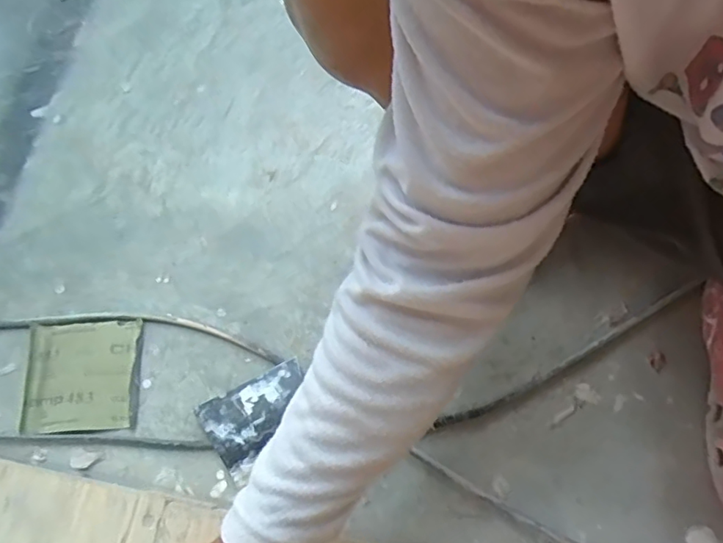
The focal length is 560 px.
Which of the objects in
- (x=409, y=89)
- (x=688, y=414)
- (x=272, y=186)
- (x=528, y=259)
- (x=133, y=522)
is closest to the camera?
(x=409, y=89)

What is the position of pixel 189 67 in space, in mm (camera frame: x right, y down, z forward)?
(-218, -258, 708)

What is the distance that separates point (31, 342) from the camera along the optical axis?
0.594 meters

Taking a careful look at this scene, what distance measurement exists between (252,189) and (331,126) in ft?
0.405

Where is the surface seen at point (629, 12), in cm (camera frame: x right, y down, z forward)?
(9.9, -9.5, 20.5)

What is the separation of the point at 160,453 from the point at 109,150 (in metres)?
0.365

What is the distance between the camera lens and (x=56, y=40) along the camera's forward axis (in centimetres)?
72.6

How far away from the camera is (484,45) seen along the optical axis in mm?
225

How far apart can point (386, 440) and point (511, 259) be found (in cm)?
12.6

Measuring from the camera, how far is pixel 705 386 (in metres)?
0.539

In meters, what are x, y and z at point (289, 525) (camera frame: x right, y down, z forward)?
(-0.041, 0.146, 0.320)

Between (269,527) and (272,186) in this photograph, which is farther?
(272,186)

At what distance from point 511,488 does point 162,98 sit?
59.8 cm

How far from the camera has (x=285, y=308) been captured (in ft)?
1.967

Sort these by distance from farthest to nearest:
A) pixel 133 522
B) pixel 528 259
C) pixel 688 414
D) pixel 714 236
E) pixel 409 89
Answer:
pixel 688 414 → pixel 133 522 → pixel 714 236 → pixel 528 259 → pixel 409 89

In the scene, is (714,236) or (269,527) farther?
(714,236)

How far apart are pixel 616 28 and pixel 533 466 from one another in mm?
423

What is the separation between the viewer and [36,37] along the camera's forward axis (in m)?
0.725

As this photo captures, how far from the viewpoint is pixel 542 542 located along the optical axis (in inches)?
19.85

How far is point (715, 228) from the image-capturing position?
1.273ft

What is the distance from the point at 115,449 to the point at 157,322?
13.0 centimetres

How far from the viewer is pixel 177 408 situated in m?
0.566

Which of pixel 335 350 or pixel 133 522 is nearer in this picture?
pixel 335 350
